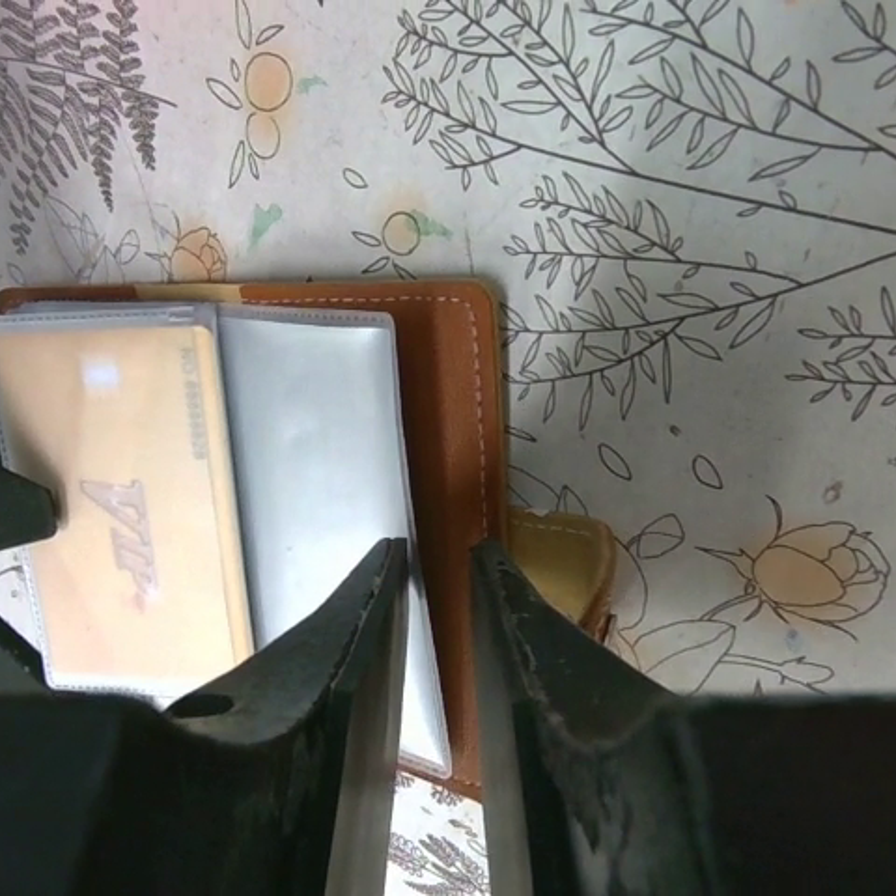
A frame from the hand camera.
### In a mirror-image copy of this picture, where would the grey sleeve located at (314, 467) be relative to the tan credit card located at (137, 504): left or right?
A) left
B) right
A

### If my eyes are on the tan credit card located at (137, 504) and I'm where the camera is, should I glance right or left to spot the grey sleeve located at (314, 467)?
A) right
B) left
A

